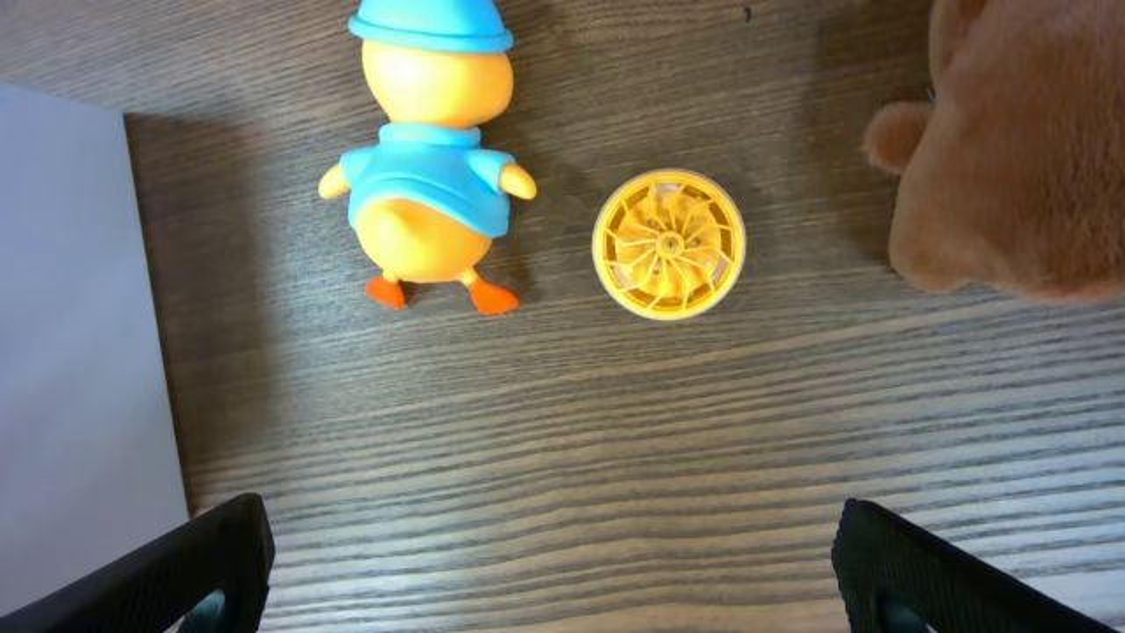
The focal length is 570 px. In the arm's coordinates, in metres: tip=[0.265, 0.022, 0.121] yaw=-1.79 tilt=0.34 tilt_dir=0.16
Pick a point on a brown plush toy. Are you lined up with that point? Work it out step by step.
Brown plush toy: at (1006, 152)
Spot straight below the gripper: (602, 364)
Error right in the picture ≈ 0.107 m
Error up in the picture ≈ 0.071 m
Picture right, in the arm's axes = (cos(yaw), sin(yaw)) = (cos(-1.79), sin(-1.79)) = (-0.217, -0.976)
Picture up, in the arm's axes = (-sin(yaw), cos(yaw)) = (0.976, -0.217)
Move = error right × picture right + error up × picture up = 0.107 × (-0.217, -0.976) + 0.071 × (0.976, -0.217) = (0.046, -0.120) m
New position = tip + move = (0.265, 0.022) + (0.046, -0.120) = (0.311, -0.098) m
Length of the move = √(0.046² + (-0.120)²) = 0.129 m
Lined up (within 0.02 m)? 0.129 ≥ 0.02, so no
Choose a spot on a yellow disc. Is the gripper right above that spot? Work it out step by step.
Yellow disc: at (670, 231)
Spot straight below the gripper: (602, 364)
Error right in the picture ≈ 0.023 m
Error up in the picture ≈ 0.051 m
Picture right, in the arm's axes = (cos(yaw), sin(yaw)) = (cos(-1.79), sin(-1.79)) = (-0.217, -0.976)
Picture up, in the arm's axes = (-sin(yaw), cos(yaw)) = (0.976, -0.217)
Move = error right × picture right + error up × picture up = 0.023 × (-0.217, -0.976) + 0.051 × (0.976, -0.217) = (0.045, -0.034) m
New position = tip + move = (0.265, 0.022) + (0.045, -0.034) = (0.310, -0.012) m
Length of the move = √(0.045² + (-0.034)²) = 0.056 m
Lined up (within 0.02 m)? 0.056 ≥ 0.02, so no
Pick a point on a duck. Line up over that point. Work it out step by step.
Duck: at (428, 185)
Spot straight below the gripper: (602, 364)
Error right in the picture ≈ -0.056 m
Error up in the picture ≈ 0.065 m
Picture right, in the arm's axes = (cos(yaw), sin(yaw)) = (cos(-1.79), sin(-1.79)) = (-0.217, -0.976)
Picture up, in the arm's axes = (-sin(yaw), cos(yaw)) = (0.976, -0.217)
Move = error right × picture right + error up × picture up = -0.056 × (-0.217, -0.976) + 0.065 × (0.976, -0.217) = (0.076, 0.041) m
New position = tip + move = (0.265, 0.022) + (0.076, 0.041) = (0.341, 0.063) m
Length of the move = √(0.076² + 0.041²) = 0.086 m
Lined up already (within 0.02 m)? 0.086 ≥ 0.02, so no
